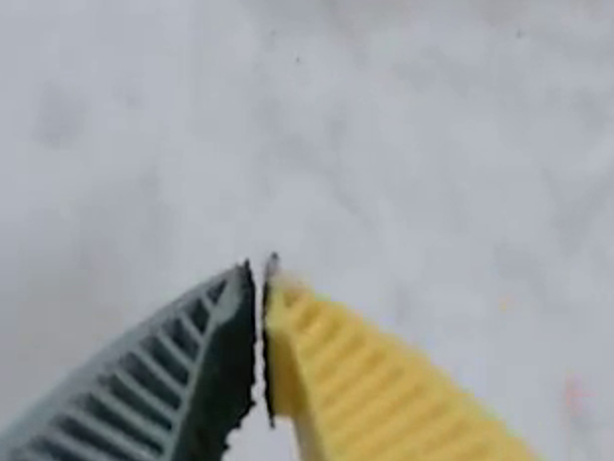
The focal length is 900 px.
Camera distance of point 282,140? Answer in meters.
0.179 meters

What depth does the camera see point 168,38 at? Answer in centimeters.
18.8 centimeters

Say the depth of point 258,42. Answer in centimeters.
18.5 centimeters

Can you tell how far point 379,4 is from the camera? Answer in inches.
7.2 inches

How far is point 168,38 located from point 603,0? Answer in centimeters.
8.9 centimeters

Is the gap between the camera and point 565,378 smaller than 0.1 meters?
no

